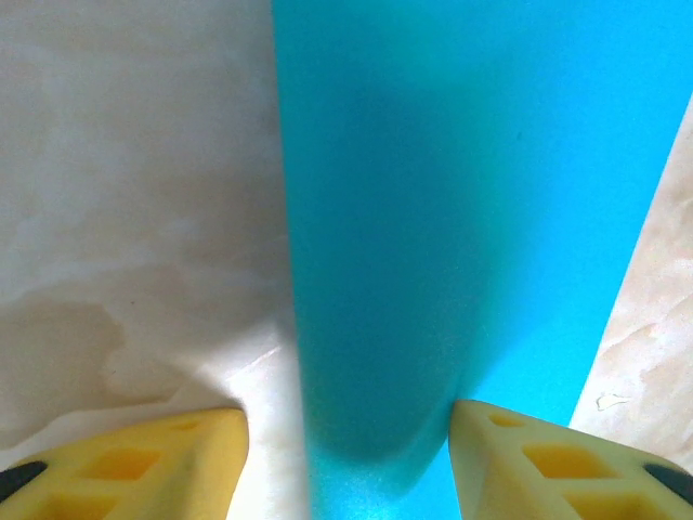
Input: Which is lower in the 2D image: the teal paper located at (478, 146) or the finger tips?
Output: the finger tips
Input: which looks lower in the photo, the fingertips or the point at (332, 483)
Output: the point at (332, 483)
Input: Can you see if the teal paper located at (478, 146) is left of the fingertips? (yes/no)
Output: no
